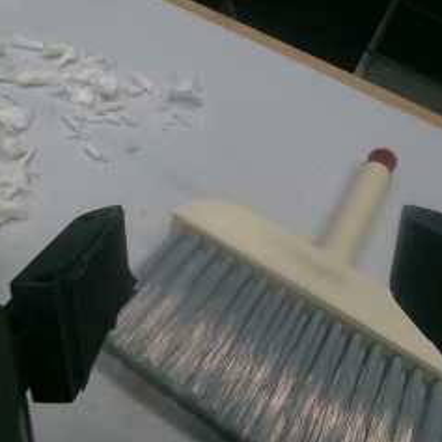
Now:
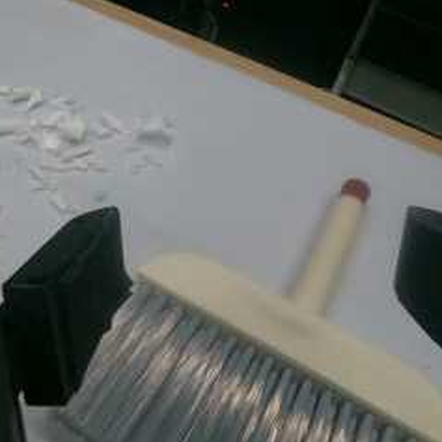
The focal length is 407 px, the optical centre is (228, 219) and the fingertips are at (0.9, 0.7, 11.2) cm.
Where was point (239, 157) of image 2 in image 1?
[266, 123]
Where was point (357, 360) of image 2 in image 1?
[386, 308]
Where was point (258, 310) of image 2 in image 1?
[290, 255]
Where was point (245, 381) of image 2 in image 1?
[274, 323]
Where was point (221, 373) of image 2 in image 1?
[250, 315]
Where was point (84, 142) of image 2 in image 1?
[116, 98]
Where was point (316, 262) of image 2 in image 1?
[344, 221]
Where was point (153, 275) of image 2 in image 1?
[188, 216]
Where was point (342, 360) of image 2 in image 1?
[371, 307]
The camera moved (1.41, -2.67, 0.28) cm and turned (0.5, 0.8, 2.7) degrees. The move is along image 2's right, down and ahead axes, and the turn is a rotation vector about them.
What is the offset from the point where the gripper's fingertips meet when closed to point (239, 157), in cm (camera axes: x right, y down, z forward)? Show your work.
In image 1: (266, 123)
Lens distortion: small
With the camera's turn undone = (266, 123) rotated by (-0.5, -0.8, -2.7) degrees = (256, 125)
Parallax in y = 125 - 157 = -32 px
Pixels from centre = 125 - 219 = -94 px
Depth = (focal length · move down - pixels from centre · move ahead) / parallax = (407 · (-2.67) - (-94) · 0.28) / (-32) = (-1086.69 - (-26.32)) / (-32) = -1060.37 / (-32) = 33.1 cm
Right of the camera = (x - centre x) · depth / focal length = (239 - 228) · 33.1 / 407 = 0.9 cm
Down from the camera = (y - centre y) · depth / focal length = (157 - 219) · 33.1 / 407 = -5.0 cm
From the fingertips = (right, down, depth) - fingertips = (0.9, -5.0, 33.1) - (0.9, 0.7, 11.2) = (0.0, -5.7, 21.9) cm
Between the fingers? no
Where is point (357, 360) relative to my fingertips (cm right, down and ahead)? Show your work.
In image 1: (386, 308)
Lens distortion: small
With the camera's turn undone = (386, 308) rotated by (-0.5, -0.8, -2.7) degrees = (384, 304)
Parallax in y = 304 - 360 = -56 px
Pixels from centre = 304 - 219 = 85 px
Depth = (focal length · move down - pixels from centre · move ahead) / parallax = (407 · (-2.67) - 85 · 0.28) / (-56) = (-1086.69 - 23.8) / (-56) = -1110.49 / (-56) = 19.8 cm
Right of the camera = (x - centre x) · depth / focal length = (357 - 228) · 19.8 / 407 = 6.3 cm
Down from the camera = (y - centre y) · depth / focal length = (360 - 219) · 19.8 / 407 = 6.9 cm
From the fingertips = (right, down, depth) - fingertips = (6.3, 6.9, 19.8) - (0.9, 0.7, 11.2) = (5.4, 6.2, 8.6) cm
Between the fingers? no
